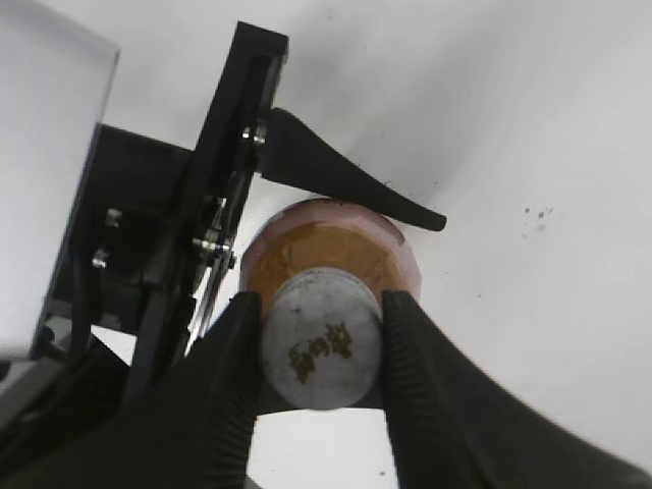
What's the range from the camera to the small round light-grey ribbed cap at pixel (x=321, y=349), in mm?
109
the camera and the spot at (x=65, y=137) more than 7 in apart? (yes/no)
no
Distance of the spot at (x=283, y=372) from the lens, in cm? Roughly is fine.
11
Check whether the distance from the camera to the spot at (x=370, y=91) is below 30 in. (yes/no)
yes
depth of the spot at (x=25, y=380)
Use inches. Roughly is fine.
26
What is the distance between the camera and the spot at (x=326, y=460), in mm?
344
